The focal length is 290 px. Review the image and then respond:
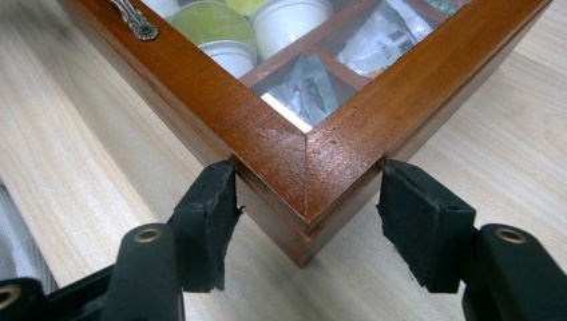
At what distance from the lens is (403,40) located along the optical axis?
14.6 centimetres

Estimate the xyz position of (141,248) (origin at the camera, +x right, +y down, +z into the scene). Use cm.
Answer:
(-3.0, 1.8, 6.0)

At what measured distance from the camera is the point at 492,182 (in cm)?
15.6

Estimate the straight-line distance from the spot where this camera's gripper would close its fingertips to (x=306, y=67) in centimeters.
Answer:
5.0

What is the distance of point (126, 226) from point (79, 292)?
9.6 centimetres

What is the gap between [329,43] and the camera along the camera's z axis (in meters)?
0.137

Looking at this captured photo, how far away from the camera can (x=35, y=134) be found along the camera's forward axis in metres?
0.175

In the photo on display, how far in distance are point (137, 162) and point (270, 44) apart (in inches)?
3.90

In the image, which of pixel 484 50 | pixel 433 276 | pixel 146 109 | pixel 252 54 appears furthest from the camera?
pixel 146 109

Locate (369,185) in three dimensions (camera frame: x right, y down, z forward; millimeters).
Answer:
(29, 9, 99)

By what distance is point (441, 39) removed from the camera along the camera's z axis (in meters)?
0.100

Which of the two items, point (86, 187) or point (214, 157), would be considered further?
point (86, 187)

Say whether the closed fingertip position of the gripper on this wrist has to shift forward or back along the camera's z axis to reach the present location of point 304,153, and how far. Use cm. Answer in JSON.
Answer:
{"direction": "back", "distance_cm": 3.3}

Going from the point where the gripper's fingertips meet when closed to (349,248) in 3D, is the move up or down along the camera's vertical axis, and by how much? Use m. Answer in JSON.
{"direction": "down", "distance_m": 0.036}

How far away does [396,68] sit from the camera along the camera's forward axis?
0.321ft

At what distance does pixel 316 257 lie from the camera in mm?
137

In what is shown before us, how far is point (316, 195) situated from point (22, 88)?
22.3 centimetres

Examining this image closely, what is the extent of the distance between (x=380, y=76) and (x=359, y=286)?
9.1cm

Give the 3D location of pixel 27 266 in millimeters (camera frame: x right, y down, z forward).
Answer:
(-126, 53, 142)

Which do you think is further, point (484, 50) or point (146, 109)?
point (146, 109)

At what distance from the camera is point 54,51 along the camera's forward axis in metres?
0.212

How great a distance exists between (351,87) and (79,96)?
0.176 meters

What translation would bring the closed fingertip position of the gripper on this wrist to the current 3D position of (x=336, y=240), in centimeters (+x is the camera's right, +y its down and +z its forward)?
(1.7, 3.2, 2.9)

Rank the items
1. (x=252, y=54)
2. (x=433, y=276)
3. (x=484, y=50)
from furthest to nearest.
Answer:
(x=252, y=54), (x=484, y=50), (x=433, y=276)

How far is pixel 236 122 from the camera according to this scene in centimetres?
8.4

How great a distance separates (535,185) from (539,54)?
0.111 m

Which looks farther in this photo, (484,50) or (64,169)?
(64,169)
